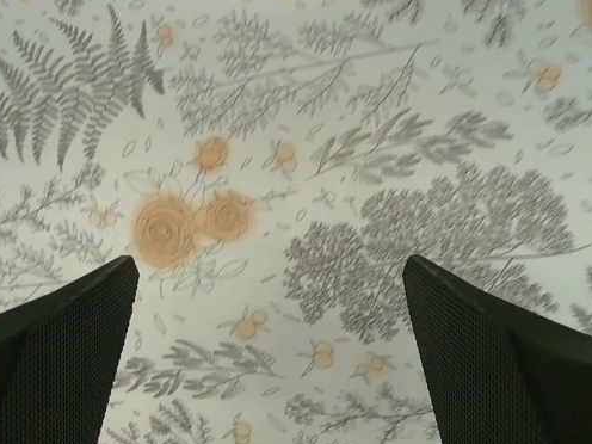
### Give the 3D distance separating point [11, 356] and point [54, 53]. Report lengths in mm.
280 millimetres

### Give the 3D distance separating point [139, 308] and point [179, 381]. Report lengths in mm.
51 millimetres

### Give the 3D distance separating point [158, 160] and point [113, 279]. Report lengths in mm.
172 millimetres

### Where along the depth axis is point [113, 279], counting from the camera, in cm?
12.7 centimetres

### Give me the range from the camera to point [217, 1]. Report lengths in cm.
27.8 centimetres

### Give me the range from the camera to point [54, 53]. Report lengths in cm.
29.7 centimetres

